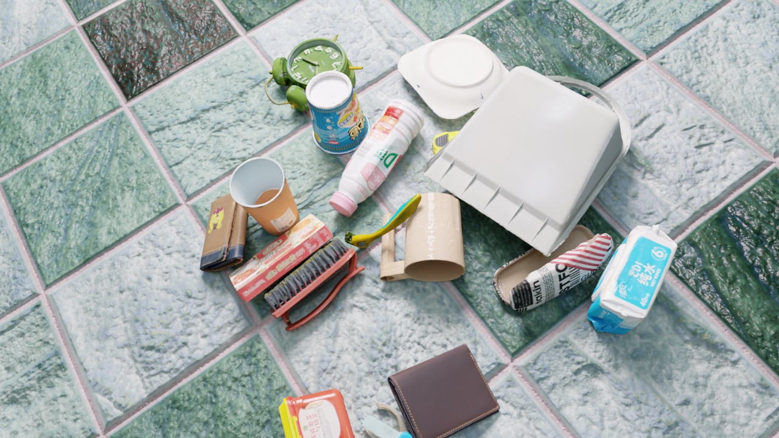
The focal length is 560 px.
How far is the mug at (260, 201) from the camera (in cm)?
81.2
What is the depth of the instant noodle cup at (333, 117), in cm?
87.8
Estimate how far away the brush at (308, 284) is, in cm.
79.0
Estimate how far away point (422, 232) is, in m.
0.750
